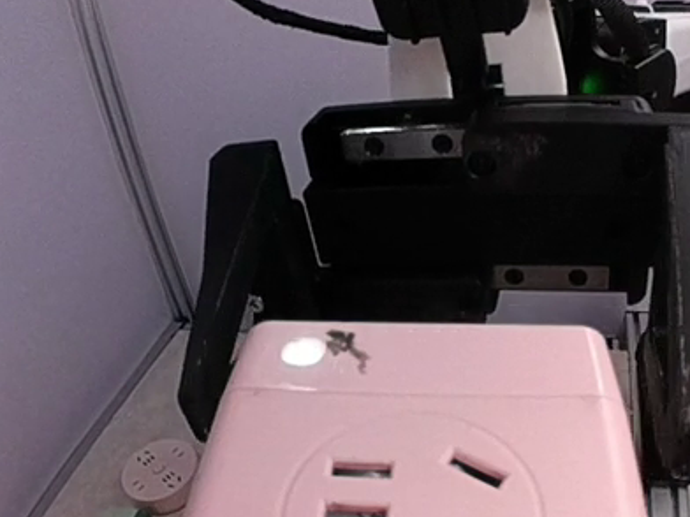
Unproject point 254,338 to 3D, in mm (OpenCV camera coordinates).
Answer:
(-14, 12, 93)

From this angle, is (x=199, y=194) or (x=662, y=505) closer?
(x=662, y=505)

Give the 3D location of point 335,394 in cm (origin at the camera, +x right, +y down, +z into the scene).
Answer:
(-0.1, 1.8, 8.1)

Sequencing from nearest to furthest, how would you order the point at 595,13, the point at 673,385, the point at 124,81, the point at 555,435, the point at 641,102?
the point at 555,435 < the point at 673,385 < the point at 641,102 < the point at 595,13 < the point at 124,81

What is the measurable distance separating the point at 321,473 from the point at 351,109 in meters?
0.126

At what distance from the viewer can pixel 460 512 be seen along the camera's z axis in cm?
6.3

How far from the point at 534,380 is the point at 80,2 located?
94.3 centimetres

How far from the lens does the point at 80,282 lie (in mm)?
859

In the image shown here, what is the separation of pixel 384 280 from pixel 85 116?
0.822 meters

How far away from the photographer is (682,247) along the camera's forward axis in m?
0.112

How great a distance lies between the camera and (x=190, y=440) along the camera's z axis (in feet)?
2.560

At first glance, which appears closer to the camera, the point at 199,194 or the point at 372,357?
the point at 372,357

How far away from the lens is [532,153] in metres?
0.150

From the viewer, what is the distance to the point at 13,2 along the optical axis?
709 millimetres

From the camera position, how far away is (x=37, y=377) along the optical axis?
0.769 metres

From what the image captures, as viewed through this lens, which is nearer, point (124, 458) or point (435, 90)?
point (435, 90)

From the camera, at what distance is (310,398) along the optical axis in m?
0.081

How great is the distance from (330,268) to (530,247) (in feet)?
0.195

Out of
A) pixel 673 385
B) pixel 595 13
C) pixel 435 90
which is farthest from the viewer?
pixel 595 13

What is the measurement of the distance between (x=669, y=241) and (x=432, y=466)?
78 millimetres

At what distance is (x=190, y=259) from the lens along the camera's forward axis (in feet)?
3.439

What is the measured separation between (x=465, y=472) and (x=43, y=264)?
0.840 meters

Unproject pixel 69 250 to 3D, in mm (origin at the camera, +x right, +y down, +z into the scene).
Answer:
(-396, -16, 838)
